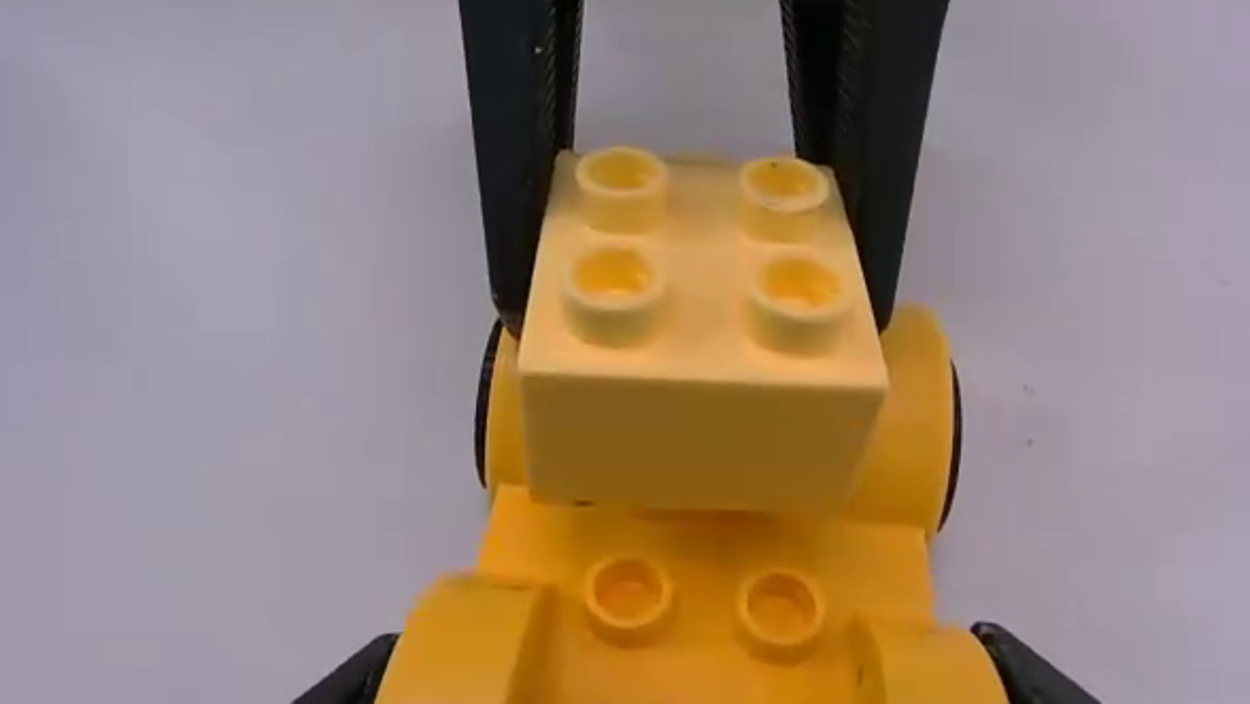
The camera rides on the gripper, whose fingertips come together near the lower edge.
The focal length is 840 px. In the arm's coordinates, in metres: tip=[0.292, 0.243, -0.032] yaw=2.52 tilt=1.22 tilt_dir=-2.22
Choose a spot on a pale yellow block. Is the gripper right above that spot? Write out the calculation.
Pale yellow block: at (704, 428)
Going straight down, the gripper lands at: (684, 677)
Gap right in the image: about 0.000 m
Gap up in the image: about 0.011 m
Image right, in the arm's axes = (cos(yaw), sin(yaw)) = (cos(2.52), sin(2.52)) = (-0.813, 0.582)
Image up, in the arm's axes = (-sin(yaw), cos(yaw)) = (-0.582, -0.813)
Move = gap right * image right + gap up * image up = 0.000 * (-0.813, 0.582) + 0.011 * (-0.582, -0.813) = (-0.006, -0.009) m
Goal = tip + move = (0.292, 0.243) + (-0.006, -0.009) = (0.286, 0.234) m
Distance to move = sqrt((-0.006)^2 + (-0.009)^2) = 0.011 m
Lined up (within 0.02 m)? 0.011 < 0.02, so yes
